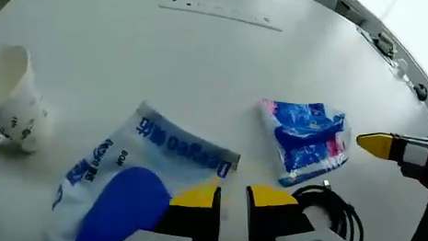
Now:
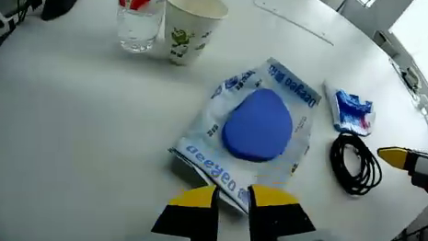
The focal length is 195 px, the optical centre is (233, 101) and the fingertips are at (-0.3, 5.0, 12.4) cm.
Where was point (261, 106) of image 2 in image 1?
[126, 199]
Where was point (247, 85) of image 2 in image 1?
[103, 167]
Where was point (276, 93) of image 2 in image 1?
[151, 169]
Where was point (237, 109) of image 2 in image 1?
[88, 215]
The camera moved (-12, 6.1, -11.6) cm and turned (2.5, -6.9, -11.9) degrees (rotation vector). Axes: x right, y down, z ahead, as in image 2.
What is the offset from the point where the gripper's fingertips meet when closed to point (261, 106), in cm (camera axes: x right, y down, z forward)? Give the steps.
Same point in image 1: (126, 199)
Lens distortion: too large to triangulate
Estimated depth ≈ 24.0 cm
Right of the camera = (x − centre x) × depth ÷ focal length = (261 − 233) × 24.0 ÷ 195 = 3.4 cm
Down from the camera = (y − centre y) × depth ÷ focal length = (106 − 101) × 24.0 ÷ 195 = 0.6 cm
Offset = (right, down, depth) − fingertips = (3.4, 0.6, 24.0) − (-0.3, 5.0, 12.4) = (3.7, -4.4, 11.6) cm
Between the fingers? no
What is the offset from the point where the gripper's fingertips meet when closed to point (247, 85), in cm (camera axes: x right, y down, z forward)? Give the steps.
Same point in image 1: (103, 167)
Lens distortion: too large to triangulate
Estimated depth ≈ 25.5 cm
Right of the camera = (x − centre x) × depth ÷ focal length = (247 − 233) × 25.5 ÷ 195 = 1.8 cm
Down from the camera = (y − centre y) × depth ÷ focal length = (85 − 101) × 25.5 ÷ 195 = -2.1 cm
Offset = (right, down, depth) − fingertips = (1.8, -2.1, 25.5) − (-0.3, 5.0, 12.4) = (2.1, -7.1, 13.1) cm
Between the fingers? no
